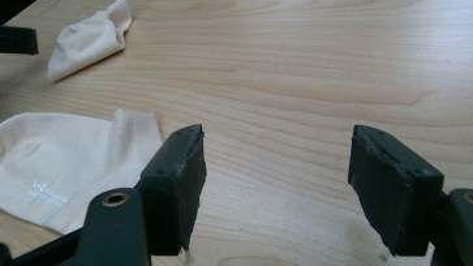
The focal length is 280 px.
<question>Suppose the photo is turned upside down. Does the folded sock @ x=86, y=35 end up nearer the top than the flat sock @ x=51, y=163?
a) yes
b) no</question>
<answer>b</answer>
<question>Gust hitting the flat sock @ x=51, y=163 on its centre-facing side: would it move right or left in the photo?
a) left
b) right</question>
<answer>a</answer>
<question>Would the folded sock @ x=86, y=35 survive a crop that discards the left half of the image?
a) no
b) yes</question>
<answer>a</answer>
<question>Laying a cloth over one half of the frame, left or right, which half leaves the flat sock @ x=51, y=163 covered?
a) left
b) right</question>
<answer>a</answer>
